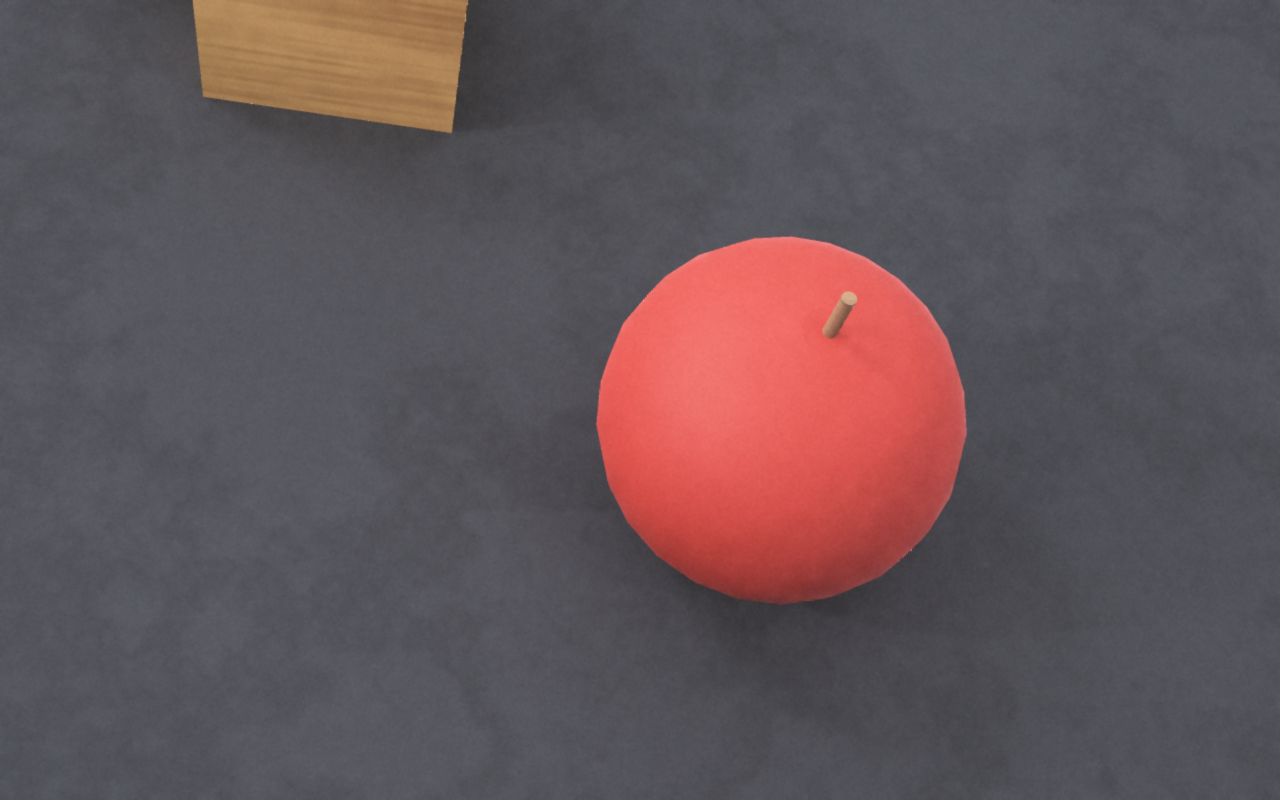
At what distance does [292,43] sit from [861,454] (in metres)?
0.147

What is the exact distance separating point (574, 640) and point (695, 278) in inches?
2.77

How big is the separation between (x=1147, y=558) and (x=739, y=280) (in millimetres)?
116

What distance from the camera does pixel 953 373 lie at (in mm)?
246

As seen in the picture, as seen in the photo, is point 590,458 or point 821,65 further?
point 821,65

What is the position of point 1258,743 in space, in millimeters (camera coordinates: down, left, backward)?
(67, -120, -279)

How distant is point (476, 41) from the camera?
1.076 feet

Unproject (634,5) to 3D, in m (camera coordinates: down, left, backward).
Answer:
(-0.094, 0.001, -0.343)

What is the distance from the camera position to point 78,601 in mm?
250

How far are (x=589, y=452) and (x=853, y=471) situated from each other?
0.069 metres

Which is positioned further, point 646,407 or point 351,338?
point 351,338

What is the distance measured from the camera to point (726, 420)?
0.751 feet

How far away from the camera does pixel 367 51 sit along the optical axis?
29.3 cm

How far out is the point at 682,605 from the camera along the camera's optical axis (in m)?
0.271

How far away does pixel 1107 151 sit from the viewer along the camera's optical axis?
1.145 ft

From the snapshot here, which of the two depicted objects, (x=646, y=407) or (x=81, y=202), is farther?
(x=81, y=202)

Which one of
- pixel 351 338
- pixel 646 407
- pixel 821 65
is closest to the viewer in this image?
pixel 646 407

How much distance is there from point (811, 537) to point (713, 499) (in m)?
0.017

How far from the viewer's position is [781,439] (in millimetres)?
227

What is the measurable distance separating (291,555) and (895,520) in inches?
4.25

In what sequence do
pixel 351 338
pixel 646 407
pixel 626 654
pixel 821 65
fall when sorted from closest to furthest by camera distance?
pixel 646 407 → pixel 626 654 → pixel 351 338 → pixel 821 65

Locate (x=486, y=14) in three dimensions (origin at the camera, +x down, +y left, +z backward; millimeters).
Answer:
(-89, 35, -333)

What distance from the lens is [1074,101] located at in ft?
1.165
